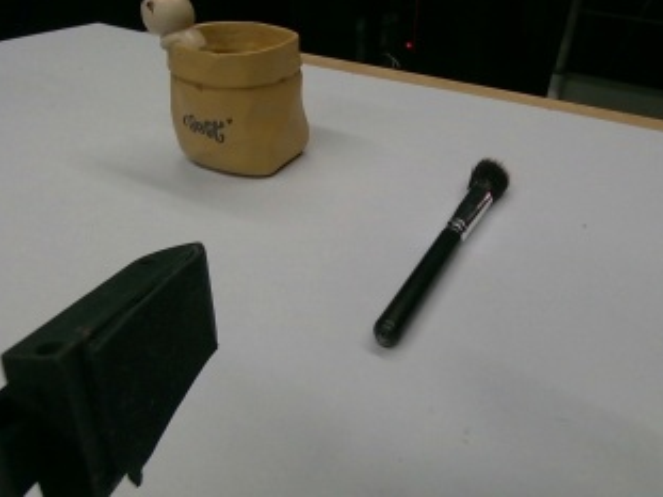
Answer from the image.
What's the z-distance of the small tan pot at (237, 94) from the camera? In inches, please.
10.2 in.

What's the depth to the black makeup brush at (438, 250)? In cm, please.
21.7 cm.

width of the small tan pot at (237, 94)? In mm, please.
80 mm.

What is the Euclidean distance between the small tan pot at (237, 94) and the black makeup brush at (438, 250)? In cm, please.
14.4 cm.

